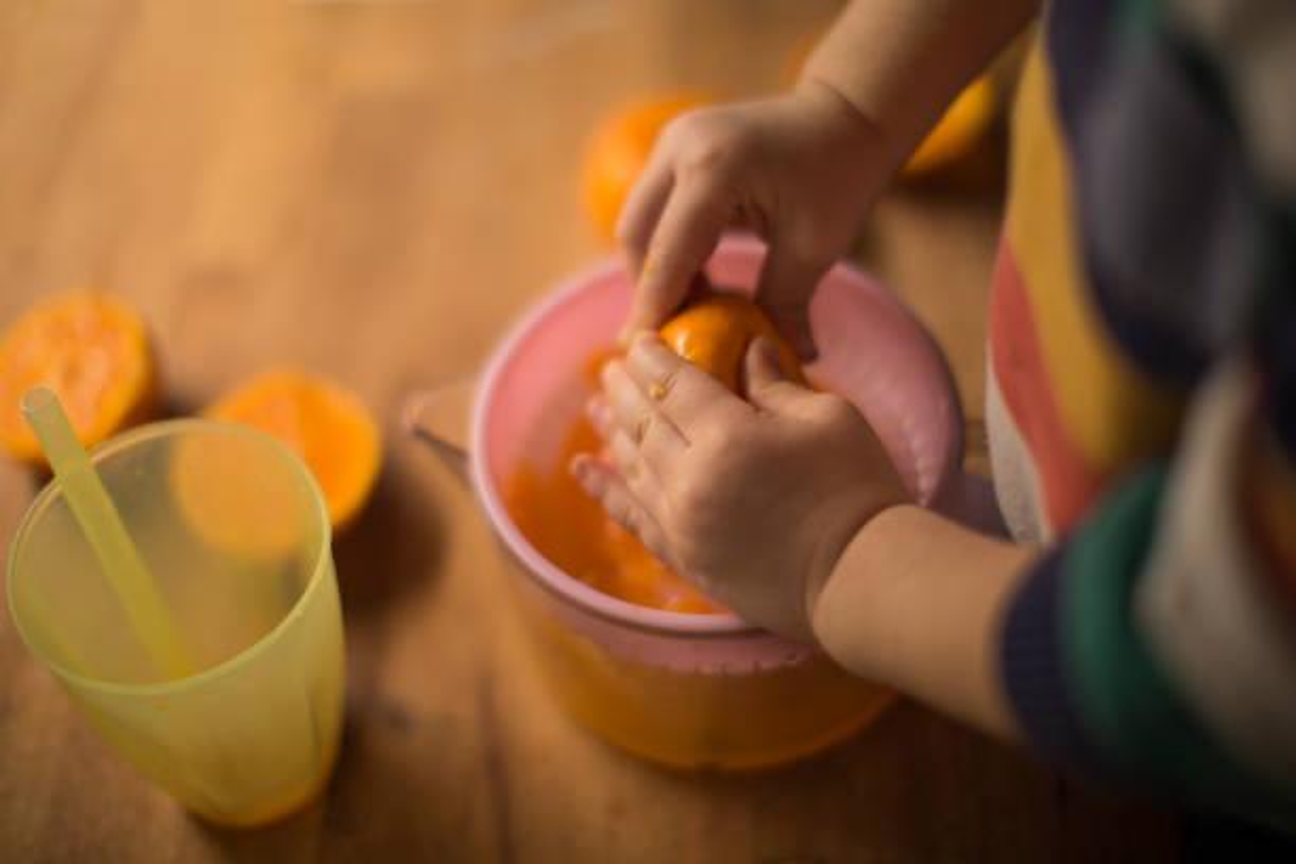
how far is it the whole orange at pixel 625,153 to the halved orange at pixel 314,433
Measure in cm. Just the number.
14.3
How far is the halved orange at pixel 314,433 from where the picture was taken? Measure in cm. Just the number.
49.7
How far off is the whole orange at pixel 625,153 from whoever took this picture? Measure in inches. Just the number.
21.7
